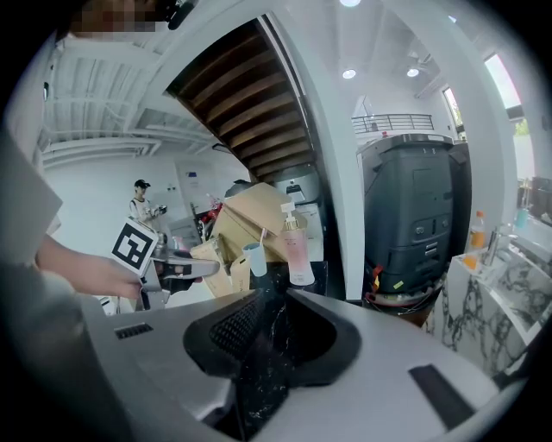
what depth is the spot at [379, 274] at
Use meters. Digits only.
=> 0.664
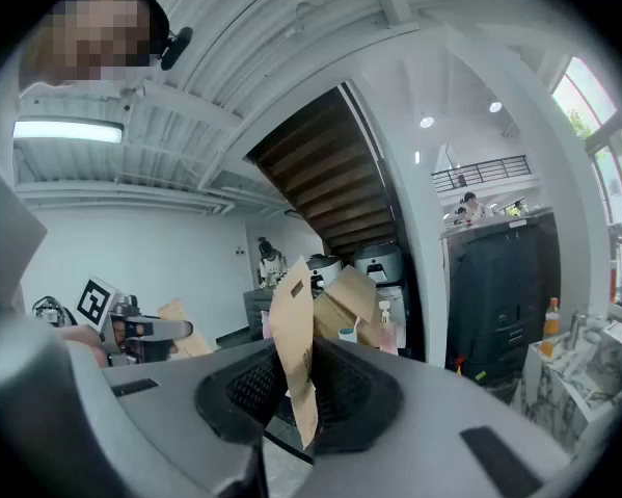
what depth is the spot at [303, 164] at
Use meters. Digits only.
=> 1.856
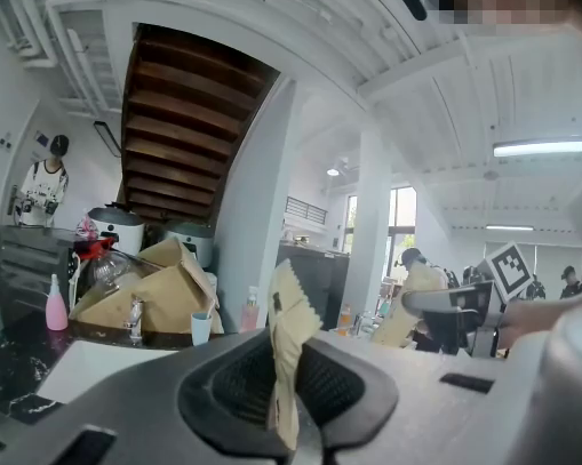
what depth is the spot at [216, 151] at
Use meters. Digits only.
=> 1.768
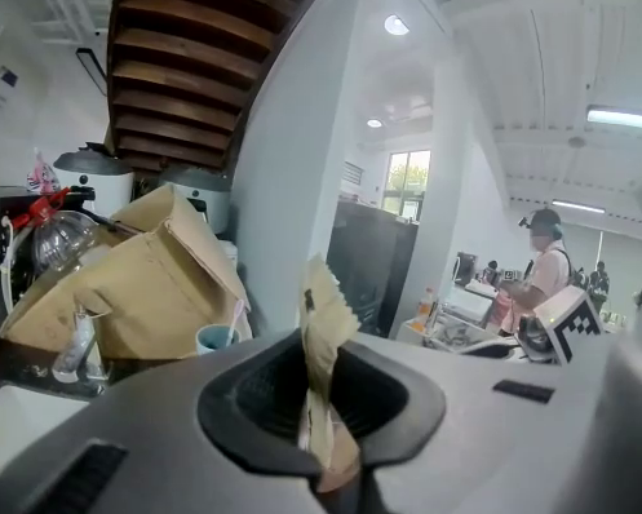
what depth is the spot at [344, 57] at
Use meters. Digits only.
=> 0.615
